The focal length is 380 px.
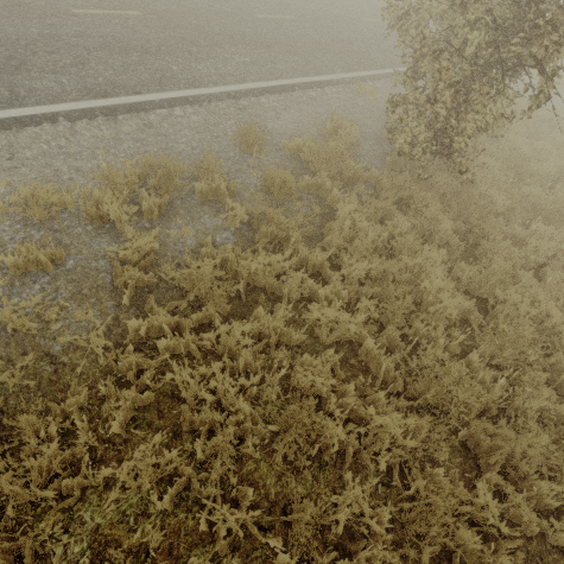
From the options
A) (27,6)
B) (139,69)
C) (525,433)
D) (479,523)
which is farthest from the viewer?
(27,6)

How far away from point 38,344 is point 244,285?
209cm

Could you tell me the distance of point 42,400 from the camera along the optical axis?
363cm

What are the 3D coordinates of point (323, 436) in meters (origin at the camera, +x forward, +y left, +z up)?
(3.51, -0.39, -1.37)

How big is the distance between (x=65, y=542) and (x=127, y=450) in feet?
2.23

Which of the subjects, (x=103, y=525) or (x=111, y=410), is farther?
(x=111, y=410)

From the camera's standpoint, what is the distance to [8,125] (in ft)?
18.3

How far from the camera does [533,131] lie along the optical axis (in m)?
9.81

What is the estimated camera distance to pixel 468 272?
17.6 feet

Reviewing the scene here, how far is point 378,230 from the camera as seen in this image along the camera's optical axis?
562 centimetres

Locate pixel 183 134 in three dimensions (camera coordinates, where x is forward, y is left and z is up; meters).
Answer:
(6.47, 1.66, 2.53)

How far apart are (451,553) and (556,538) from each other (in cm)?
104

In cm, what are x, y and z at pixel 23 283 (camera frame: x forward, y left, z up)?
(413, 263, 1)

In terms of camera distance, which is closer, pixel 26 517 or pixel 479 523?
pixel 26 517

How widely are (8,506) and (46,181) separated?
3926 millimetres

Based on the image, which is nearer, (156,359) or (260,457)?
(260,457)

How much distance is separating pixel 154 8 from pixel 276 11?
412 centimetres

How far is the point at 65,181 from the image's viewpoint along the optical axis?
5201 millimetres

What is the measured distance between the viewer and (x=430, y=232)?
19.7ft

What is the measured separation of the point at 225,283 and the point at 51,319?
1.71 m

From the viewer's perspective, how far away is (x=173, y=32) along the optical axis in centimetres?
862

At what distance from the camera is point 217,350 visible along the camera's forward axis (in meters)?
4.25

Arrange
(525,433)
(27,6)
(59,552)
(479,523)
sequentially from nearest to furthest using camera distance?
(59,552)
(479,523)
(525,433)
(27,6)
